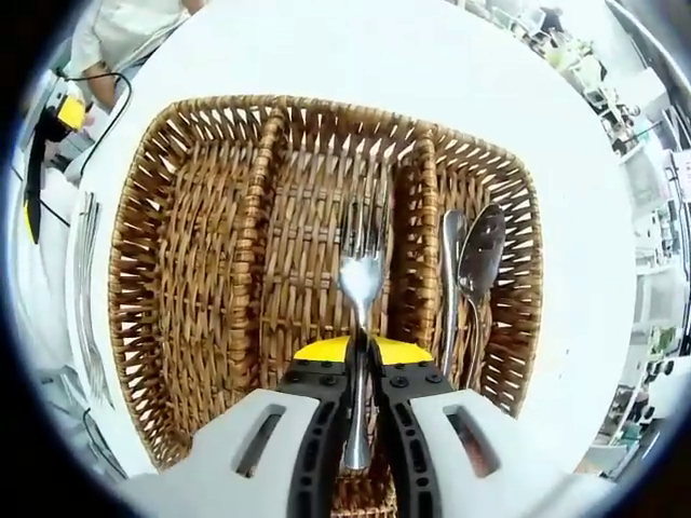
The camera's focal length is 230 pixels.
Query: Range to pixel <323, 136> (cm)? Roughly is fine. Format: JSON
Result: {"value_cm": 13}
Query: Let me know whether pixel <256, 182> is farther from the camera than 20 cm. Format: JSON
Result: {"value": false}
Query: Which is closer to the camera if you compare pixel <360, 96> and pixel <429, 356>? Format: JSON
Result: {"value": "pixel <429, 356>"}
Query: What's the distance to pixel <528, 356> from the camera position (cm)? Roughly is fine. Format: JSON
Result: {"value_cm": 10}
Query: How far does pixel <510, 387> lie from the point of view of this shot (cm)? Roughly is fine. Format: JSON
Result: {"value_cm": 10}
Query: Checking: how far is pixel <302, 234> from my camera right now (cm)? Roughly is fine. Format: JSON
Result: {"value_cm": 13}
